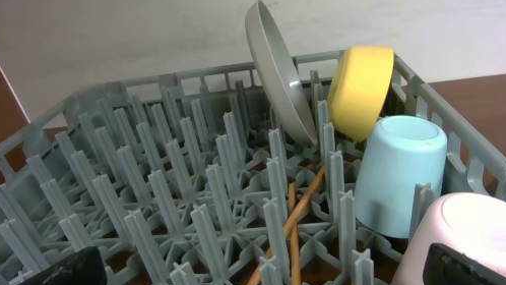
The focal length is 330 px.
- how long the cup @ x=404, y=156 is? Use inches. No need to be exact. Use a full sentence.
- The physical length of the cup @ x=404, y=156 comes to roughly 4 inches.
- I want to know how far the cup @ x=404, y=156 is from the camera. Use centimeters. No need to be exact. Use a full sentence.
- The depth of the cup @ x=404, y=156 is 25 centimeters.
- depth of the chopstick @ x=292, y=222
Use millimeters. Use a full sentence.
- The chopstick @ x=292, y=222 sits 297 millimeters from the camera.
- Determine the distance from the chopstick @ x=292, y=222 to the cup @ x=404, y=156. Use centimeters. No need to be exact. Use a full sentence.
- A straight line from the chopstick @ x=292, y=222 to the cup @ x=404, y=156 would be 11 centimeters long.
